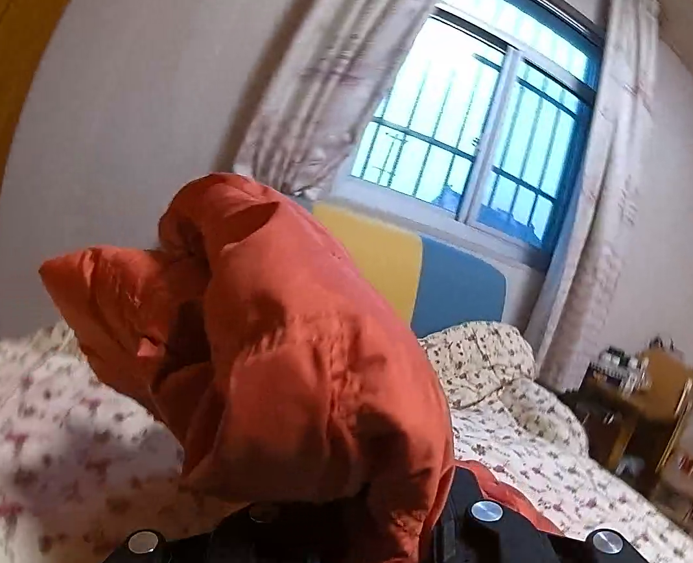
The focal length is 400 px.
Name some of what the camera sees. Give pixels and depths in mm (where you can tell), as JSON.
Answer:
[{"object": "orange jacket", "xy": [284, 359], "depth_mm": 69}, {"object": "barred window", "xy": [478, 124]}]

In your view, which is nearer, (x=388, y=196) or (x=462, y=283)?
(x=462, y=283)

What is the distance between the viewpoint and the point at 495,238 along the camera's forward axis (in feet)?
5.657

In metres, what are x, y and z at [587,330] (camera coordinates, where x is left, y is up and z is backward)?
(-1.062, -0.189, -1.522)

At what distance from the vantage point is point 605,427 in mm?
1583

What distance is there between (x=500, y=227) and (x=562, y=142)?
2.137 ft

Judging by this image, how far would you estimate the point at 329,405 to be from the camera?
0.068 m

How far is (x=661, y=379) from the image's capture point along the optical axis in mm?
1696

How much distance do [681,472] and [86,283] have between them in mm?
2321

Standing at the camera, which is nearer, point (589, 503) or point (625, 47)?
point (589, 503)

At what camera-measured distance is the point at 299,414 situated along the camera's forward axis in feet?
0.222

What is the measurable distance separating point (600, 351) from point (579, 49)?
1.744 meters

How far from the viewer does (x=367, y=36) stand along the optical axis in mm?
1222

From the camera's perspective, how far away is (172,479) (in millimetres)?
339

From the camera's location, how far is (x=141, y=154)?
4.347 ft

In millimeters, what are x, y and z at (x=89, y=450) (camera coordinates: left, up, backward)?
(277, -165, -328)

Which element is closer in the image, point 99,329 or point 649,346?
point 99,329

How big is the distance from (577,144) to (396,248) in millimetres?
1394
